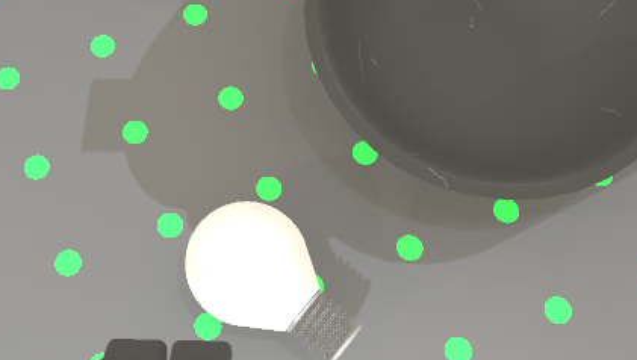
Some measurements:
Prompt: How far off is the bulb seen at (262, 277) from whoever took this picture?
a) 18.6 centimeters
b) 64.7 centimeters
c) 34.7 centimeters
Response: a) 18.6 centimeters

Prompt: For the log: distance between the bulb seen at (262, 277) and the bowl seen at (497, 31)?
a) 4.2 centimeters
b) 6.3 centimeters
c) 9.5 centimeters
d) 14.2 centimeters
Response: c) 9.5 centimeters

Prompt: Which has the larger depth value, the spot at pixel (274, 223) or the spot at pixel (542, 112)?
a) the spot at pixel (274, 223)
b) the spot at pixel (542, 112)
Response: b) the spot at pixel (542, 112)

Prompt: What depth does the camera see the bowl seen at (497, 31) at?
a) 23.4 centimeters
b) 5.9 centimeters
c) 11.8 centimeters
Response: a) 23.4 centimeters

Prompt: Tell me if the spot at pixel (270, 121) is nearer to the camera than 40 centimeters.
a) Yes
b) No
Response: a) Yes

